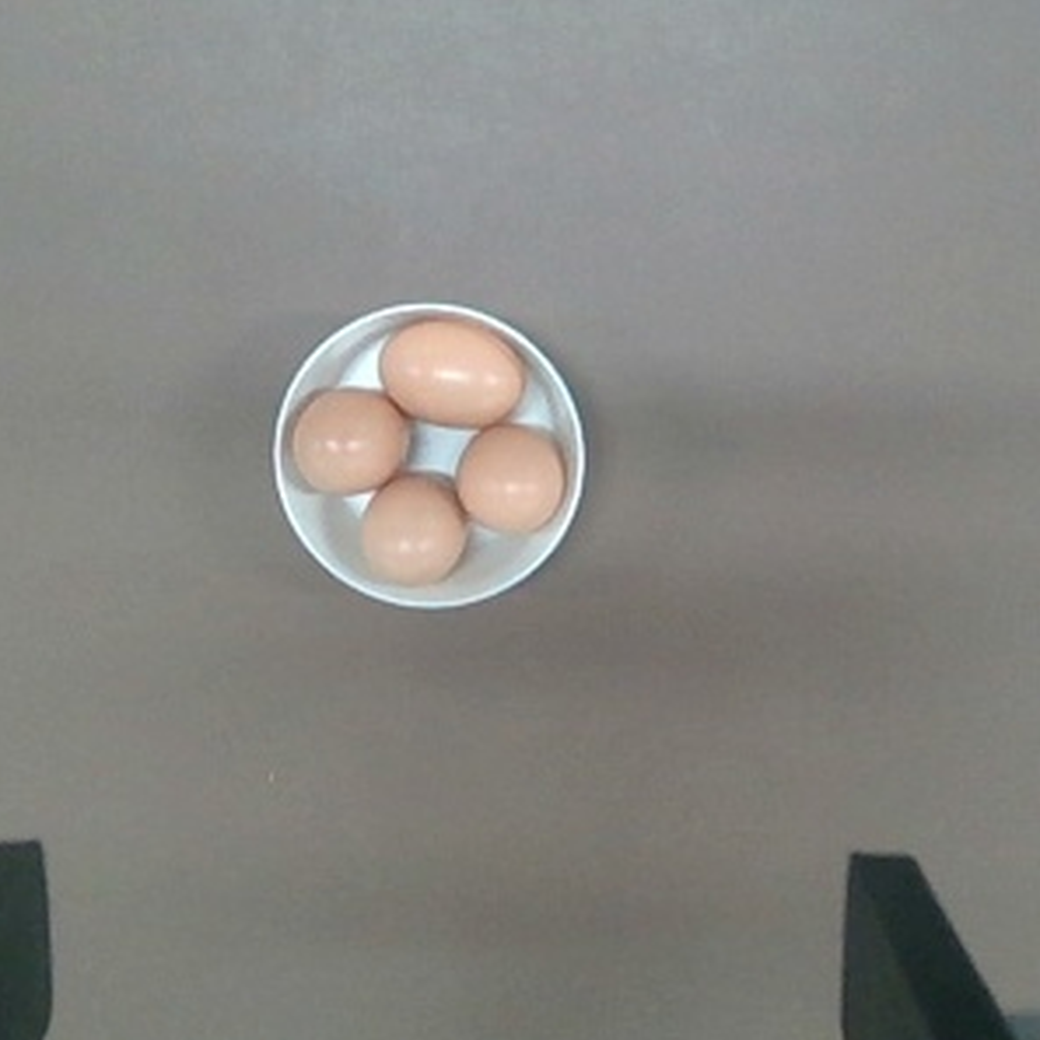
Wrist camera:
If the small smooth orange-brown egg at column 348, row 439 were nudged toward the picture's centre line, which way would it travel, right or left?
Right
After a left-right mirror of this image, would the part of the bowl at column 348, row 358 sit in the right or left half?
Right
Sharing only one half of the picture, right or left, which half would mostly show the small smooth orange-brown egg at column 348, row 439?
Left
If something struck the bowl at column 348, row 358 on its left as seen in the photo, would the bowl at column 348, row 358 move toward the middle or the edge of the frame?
The middle
